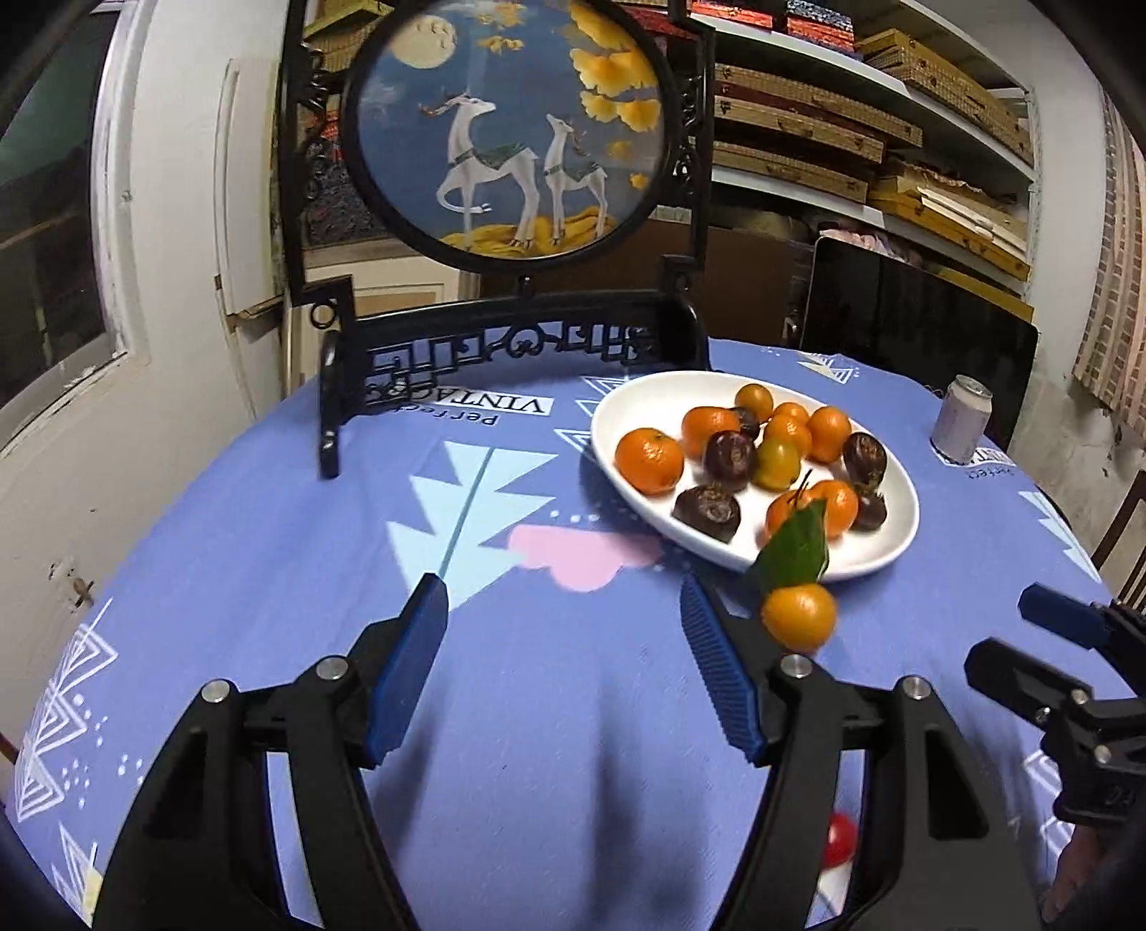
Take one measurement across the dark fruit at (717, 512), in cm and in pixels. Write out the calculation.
Real size: about 3.9 cm
Endpoints: (679, 494), (739, 523)
Size in pixels = sqrt((739 - 679)^2 + (523 - 494)^2) = 67 px
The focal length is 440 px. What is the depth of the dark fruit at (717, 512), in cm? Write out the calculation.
Distance from the camera = focal length * real size / size in pixels = 440 * 3.9 / 67 = 25.6 cm
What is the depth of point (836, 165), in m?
0.839
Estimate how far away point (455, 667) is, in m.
0.185
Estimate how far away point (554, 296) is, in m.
0.383
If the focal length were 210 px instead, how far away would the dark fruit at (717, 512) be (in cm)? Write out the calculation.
Distance from the camera = focal length * real size / size in pixels = 210 * 3.9 / 67 = 12.2 cm
